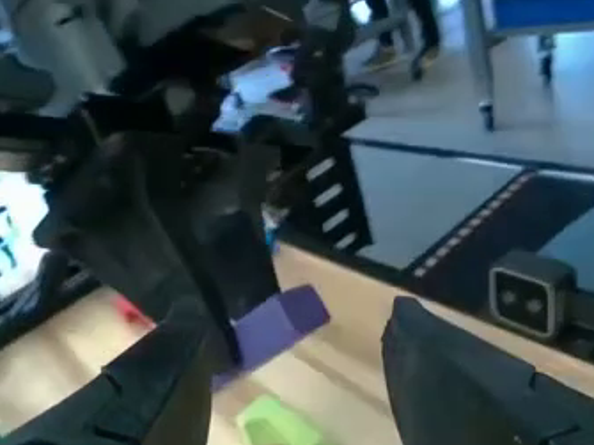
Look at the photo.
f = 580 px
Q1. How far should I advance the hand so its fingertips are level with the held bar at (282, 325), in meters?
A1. 0.069

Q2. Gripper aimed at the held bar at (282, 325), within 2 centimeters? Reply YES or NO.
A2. NO.

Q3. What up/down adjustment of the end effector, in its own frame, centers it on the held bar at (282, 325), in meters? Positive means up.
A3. -0.038

